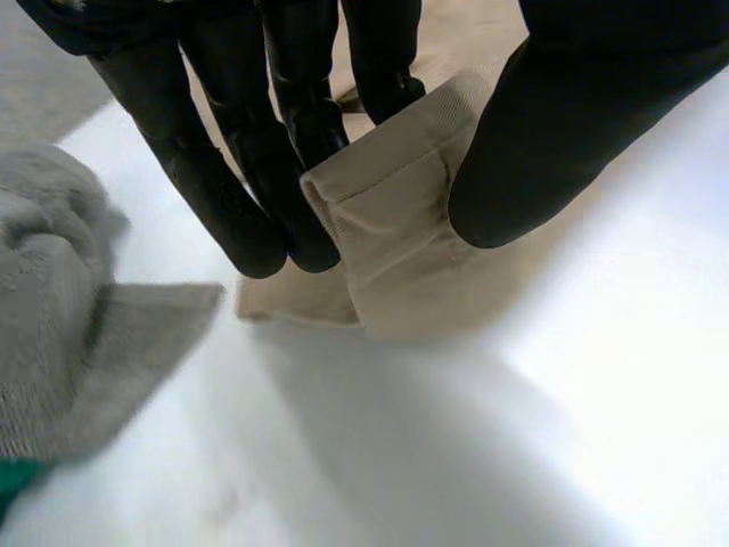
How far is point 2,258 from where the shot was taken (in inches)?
10.22

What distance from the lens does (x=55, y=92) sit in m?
0.555

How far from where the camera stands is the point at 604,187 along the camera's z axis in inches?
10.27

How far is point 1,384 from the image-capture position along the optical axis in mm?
242

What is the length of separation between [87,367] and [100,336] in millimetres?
23

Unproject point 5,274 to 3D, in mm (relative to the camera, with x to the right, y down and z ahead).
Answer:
(-209, -2, 257)

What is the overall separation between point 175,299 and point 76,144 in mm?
350

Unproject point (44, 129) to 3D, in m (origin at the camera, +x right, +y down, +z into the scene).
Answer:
(-0.410, -0.189, 0.567)

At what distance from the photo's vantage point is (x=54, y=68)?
0.543 metres

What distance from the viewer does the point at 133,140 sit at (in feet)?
1.567

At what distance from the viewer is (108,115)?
1.760 ft

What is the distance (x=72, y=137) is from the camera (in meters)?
0.551

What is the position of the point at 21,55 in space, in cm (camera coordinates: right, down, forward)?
(-40.2, -26.0, 51.9)

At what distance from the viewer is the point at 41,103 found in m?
0.552
